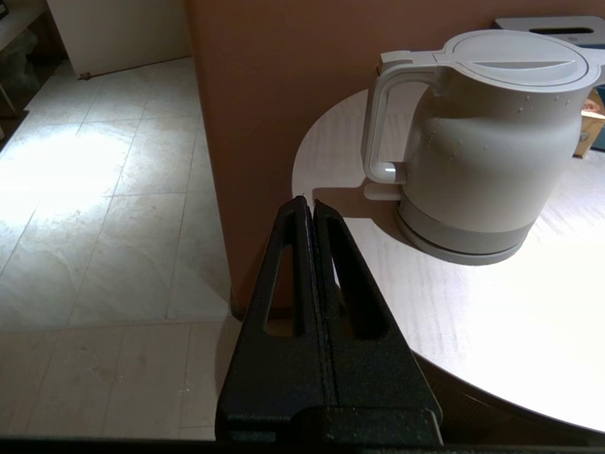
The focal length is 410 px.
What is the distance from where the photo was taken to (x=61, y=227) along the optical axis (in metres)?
1.364

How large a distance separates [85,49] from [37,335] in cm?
176.7

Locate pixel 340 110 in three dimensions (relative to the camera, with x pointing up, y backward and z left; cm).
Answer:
(18.2, -64.9, -5.8)

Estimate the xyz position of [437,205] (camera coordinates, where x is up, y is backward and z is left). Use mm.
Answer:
(20, -396, -126)

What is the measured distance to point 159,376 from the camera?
1.030 metres

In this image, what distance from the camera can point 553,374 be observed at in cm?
35.6

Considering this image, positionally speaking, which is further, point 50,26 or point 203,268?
point 50,26

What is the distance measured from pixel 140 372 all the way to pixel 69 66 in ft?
6.339

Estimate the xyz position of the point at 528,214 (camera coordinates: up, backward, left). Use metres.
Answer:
(0.011, -0.399, -0.210)

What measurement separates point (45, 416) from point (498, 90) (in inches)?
45.46

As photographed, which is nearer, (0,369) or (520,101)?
(520,101)

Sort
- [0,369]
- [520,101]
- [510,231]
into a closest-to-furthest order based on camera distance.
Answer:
[520,101] < [510,231] < [0,369]

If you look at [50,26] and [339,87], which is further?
[50,26]

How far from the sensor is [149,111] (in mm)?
1896

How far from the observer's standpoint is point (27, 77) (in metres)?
2.034

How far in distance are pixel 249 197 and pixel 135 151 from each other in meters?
0.978

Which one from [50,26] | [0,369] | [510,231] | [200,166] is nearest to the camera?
[510,231]

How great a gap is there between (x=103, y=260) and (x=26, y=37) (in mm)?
1584

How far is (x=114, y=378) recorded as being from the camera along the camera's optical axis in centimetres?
102.2

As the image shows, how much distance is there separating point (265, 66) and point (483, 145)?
1.554 feet

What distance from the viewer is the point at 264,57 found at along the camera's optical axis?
2.306 feet

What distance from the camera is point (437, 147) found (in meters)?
0.370

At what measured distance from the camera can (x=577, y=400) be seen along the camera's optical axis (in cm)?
34.1
